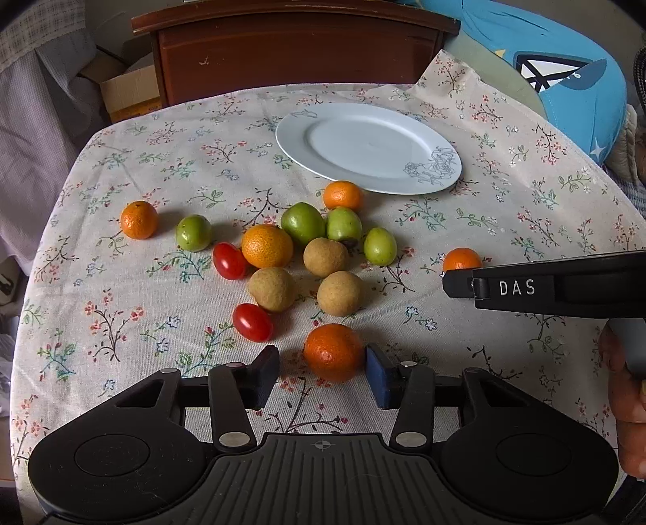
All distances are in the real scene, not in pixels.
The estimated distance from the spot at column 265, row 315 to the spot at column 278, row 255 is 4 cm.
Of the spot at column 278, row 255 and the spot at column 542, row 122, the more remote from the camera is the spot at column 542, row 122.
Of the two, the spot at column 125, row 112 and the spot at column 265, row 315, the farther is the spot at column 125, row 112.
